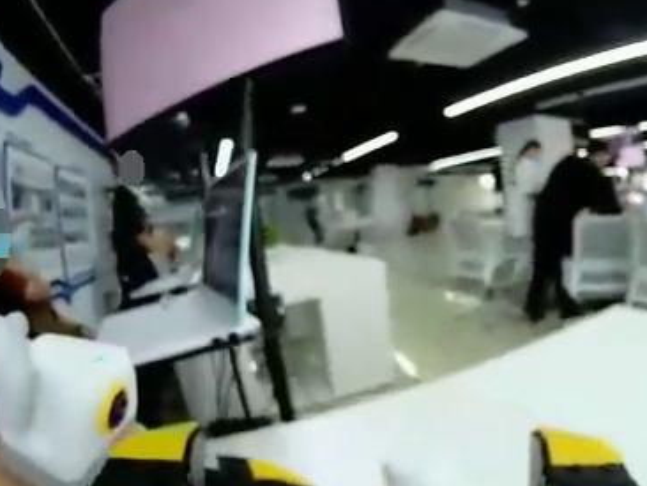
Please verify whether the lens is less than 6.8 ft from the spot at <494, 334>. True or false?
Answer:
false
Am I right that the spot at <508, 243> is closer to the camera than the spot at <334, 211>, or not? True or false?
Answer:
true
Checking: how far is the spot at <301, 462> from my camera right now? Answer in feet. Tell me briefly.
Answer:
Roughly 1.3 ft from the viewpoint.
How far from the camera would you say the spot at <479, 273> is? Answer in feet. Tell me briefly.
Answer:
Somewhere near 10.5 ft.
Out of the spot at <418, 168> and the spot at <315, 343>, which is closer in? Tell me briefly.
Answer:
The spot at <315, 343>, it seems.
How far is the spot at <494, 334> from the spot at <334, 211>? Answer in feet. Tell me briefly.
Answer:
About 9.9 ft apart.
